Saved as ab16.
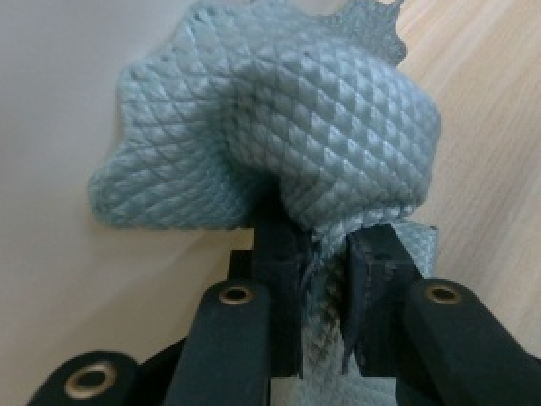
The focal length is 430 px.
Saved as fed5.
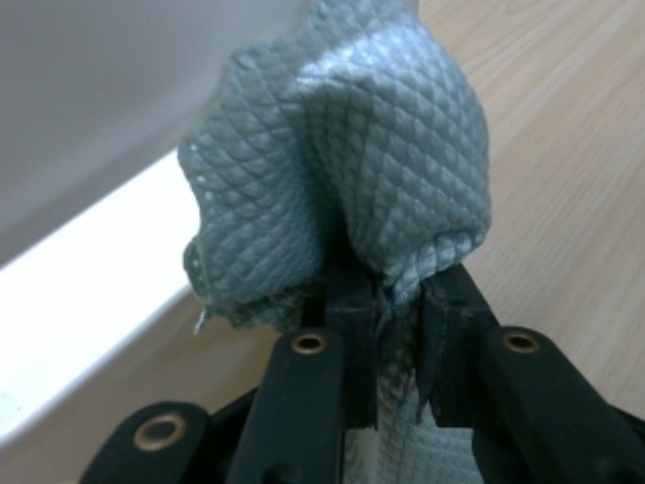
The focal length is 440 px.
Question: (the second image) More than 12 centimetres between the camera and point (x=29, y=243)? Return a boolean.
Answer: True

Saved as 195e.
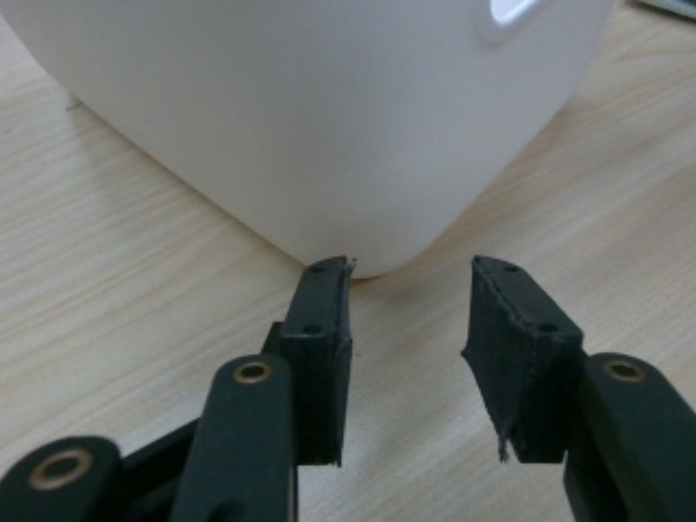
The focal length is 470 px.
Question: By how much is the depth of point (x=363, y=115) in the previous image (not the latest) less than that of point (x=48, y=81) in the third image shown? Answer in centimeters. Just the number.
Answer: 19.5

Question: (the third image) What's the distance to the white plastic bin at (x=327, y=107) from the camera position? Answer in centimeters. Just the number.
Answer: 11.1

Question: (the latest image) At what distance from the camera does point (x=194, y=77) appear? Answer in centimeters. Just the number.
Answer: 13.3

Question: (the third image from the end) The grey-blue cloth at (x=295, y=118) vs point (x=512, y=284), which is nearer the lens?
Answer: grey-blue cloth at (x=295, y=118)

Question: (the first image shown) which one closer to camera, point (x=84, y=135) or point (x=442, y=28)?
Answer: point (x=84, y=135)

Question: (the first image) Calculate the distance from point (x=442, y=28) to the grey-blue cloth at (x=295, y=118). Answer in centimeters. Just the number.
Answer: 16.6

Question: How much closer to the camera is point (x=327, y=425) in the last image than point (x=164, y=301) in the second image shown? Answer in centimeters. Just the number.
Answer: 10.8

